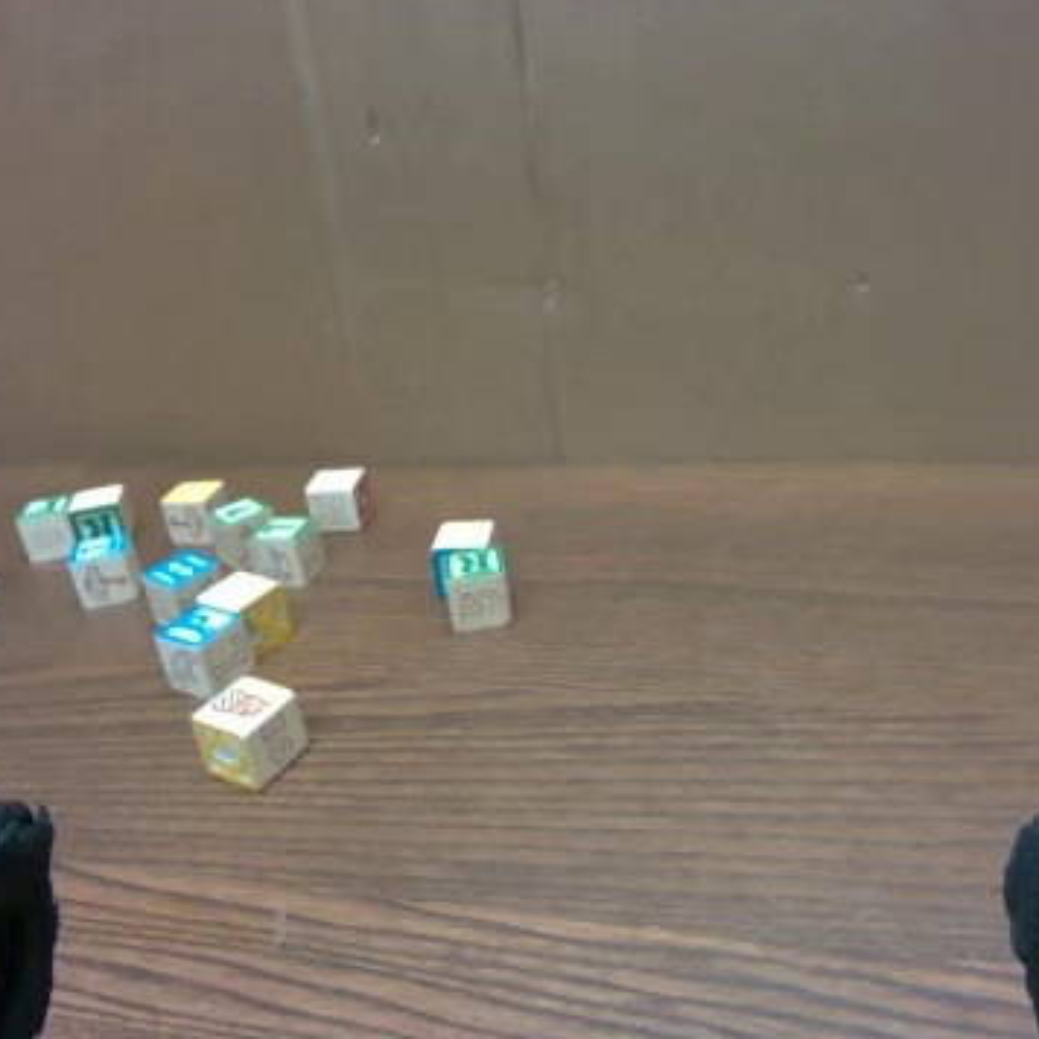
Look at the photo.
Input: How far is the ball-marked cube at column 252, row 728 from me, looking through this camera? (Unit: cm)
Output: Its depth is about 37.4 cm.
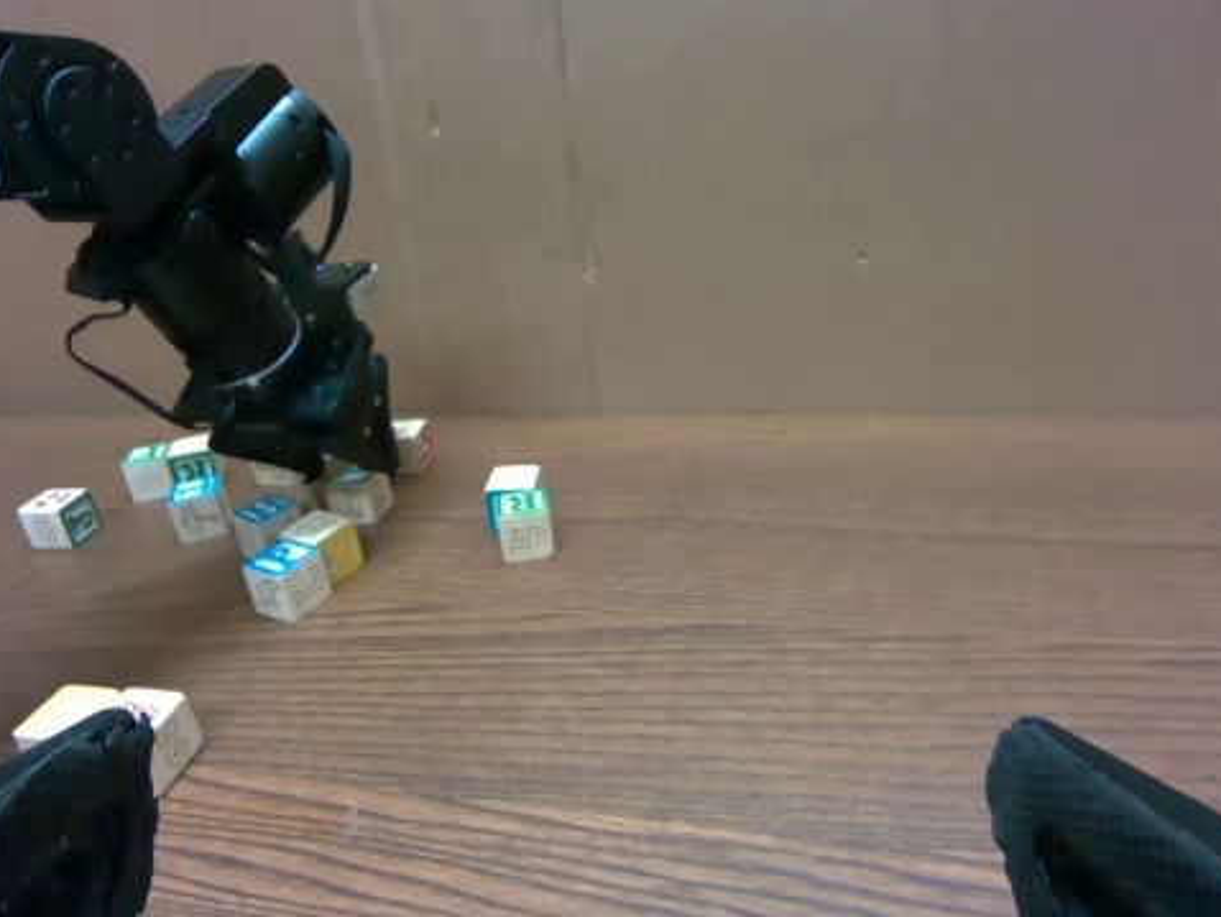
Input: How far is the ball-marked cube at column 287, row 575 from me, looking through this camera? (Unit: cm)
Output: Its depth is about 43.0 cm.
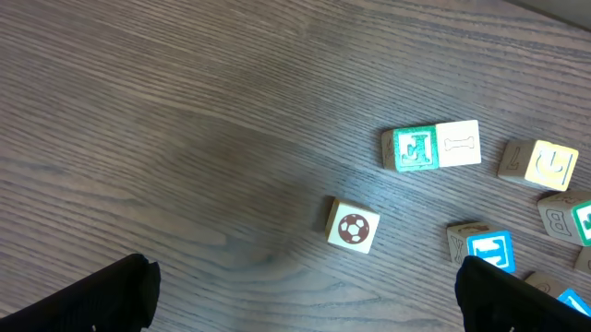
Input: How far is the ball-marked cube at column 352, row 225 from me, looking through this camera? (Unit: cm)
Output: Its depth is about 21.0 cm.
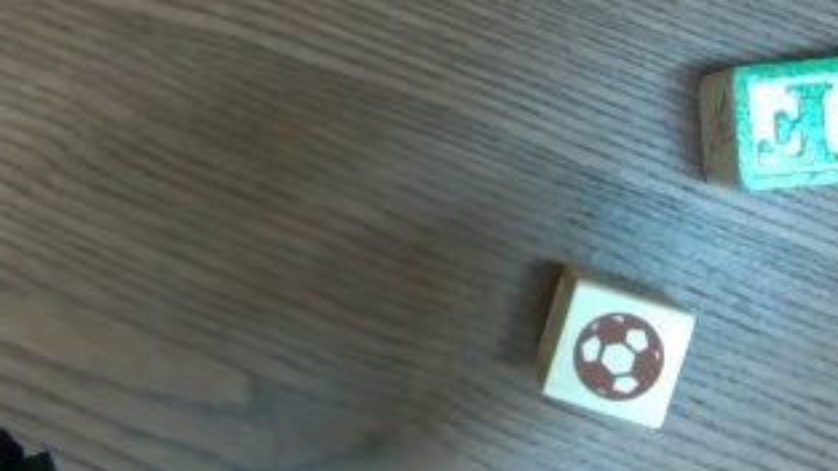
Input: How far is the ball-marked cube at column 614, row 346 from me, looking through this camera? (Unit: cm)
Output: Its depth is about 21.0 cm.
